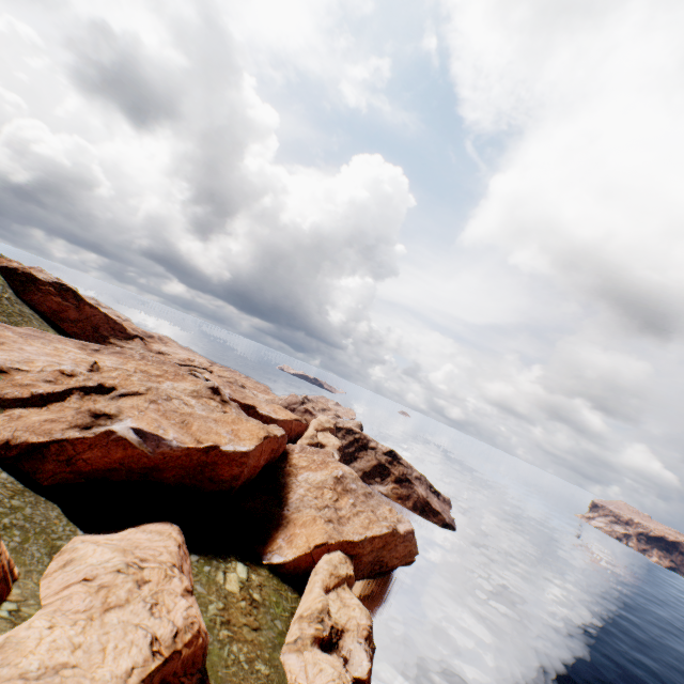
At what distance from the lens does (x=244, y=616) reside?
2858 cm

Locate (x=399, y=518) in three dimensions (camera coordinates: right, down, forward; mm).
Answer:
(8260, 25552, 49406)

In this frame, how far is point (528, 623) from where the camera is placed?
52.2 meters

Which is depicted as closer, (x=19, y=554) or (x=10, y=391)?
(x=19, y=554)

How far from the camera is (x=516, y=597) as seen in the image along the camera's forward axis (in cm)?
5878

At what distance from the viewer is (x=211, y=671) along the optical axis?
21.8 meters

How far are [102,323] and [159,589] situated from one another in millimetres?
63185

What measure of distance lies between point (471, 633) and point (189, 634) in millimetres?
40967

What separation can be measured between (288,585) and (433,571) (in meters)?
30.2

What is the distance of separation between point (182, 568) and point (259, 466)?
22258 millimetres

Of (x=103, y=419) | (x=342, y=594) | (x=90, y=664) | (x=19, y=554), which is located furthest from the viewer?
(x=342, y=594)

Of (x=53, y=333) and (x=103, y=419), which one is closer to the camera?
(x=103, y=419)

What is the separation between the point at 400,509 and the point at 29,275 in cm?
8492

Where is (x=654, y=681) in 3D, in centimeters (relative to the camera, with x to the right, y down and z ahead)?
(4713, 5116, 5156)

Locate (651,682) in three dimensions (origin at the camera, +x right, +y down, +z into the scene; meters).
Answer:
(46.03, 50.64, 50.88)

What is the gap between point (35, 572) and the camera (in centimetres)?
2081

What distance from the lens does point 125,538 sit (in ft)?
84.4

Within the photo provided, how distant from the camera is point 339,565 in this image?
123 ft

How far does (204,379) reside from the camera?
67.8 meters

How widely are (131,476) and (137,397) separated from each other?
10084 mm

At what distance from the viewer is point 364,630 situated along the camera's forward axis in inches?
1244

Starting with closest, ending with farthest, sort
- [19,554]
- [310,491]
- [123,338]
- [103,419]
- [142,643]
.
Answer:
1. [142,643]
2. [19,554]
3. [103,419]
4. [310,491]
5. [123,338]
